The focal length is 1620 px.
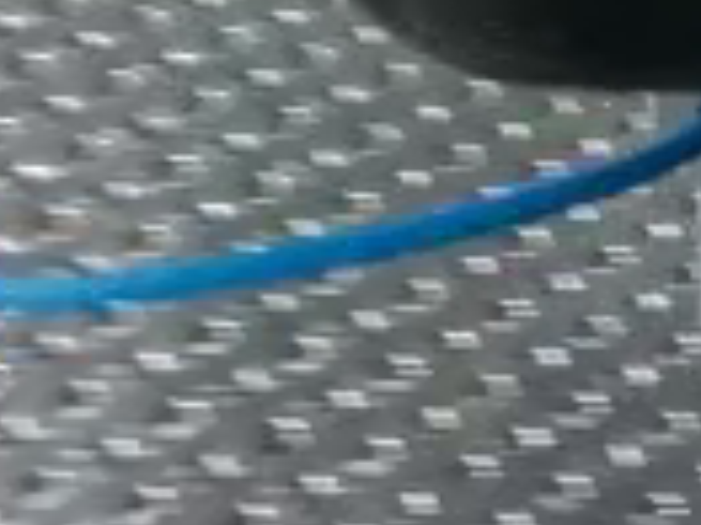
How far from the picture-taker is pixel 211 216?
1.228ft

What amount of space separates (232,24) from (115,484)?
0.123 meters

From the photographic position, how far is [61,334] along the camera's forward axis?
35.4 cm

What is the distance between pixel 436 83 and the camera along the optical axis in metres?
0.395

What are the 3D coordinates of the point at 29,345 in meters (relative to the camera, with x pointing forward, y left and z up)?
(0.352, 0.064, -0.017)

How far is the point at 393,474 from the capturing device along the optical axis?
337 millimetres

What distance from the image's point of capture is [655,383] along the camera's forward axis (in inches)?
13.85

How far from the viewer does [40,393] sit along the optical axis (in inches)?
13.62

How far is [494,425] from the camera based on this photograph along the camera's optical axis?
34.4 centimetres

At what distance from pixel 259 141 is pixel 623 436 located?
4.30 inches

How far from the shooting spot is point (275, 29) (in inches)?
15.92

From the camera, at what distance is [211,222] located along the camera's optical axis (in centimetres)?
37.4

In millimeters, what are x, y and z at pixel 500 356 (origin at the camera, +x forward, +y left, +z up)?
(353, -32, -20)

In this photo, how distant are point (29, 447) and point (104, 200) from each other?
0.202 feet

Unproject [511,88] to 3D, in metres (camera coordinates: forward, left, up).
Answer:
(0.395, -0.039, 0.042)
